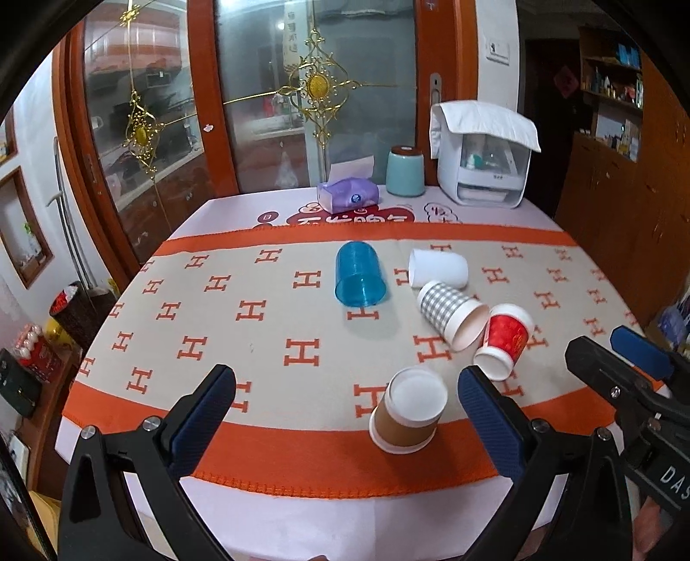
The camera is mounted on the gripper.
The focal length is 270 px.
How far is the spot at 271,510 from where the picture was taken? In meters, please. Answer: 0.19 m
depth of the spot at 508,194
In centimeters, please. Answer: 63 cm
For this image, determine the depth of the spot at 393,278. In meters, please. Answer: 0.44 m
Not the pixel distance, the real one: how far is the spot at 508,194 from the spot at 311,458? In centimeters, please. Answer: 80 cm
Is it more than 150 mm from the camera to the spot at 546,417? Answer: yes
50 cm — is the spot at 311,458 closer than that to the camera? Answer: yes
